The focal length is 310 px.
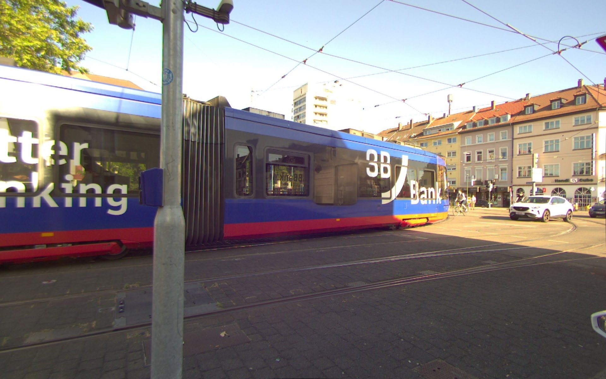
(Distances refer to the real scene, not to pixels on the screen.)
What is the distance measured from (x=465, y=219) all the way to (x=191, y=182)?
15274 mm

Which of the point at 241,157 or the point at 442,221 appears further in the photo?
the point at 442,221

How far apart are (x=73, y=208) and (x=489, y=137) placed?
66.3m

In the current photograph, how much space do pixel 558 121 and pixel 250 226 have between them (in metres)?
59.4

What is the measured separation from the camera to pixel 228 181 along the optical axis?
287 inches

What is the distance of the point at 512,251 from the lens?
7723 mm

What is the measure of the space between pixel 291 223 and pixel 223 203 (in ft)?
6.69

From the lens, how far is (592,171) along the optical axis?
149 feet

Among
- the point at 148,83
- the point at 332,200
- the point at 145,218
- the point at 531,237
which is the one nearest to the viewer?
the point at 148,83

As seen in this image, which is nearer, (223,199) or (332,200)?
(223,199)

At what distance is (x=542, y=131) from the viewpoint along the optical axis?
50.8 meters

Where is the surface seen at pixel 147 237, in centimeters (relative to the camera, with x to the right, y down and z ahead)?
(-312, 87, 617)

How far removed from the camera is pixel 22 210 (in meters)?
5.07

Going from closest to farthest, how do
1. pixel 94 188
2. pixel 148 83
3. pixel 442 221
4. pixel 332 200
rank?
pixel 148 83, pixel 94 188, pixel 332 200, pixel 442 221

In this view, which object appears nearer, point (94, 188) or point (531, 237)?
point (94, 188)

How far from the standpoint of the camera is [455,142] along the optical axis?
64.1 metres

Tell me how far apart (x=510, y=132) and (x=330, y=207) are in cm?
5873

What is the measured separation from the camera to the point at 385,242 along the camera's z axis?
8526mm

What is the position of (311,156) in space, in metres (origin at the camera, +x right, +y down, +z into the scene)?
(0.20, -0.97, 8.92)

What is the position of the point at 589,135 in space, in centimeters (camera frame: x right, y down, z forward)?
(4122, -777, 4510)

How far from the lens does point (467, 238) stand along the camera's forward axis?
31.8ft

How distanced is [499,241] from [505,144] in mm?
56138

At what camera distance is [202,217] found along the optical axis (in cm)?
684
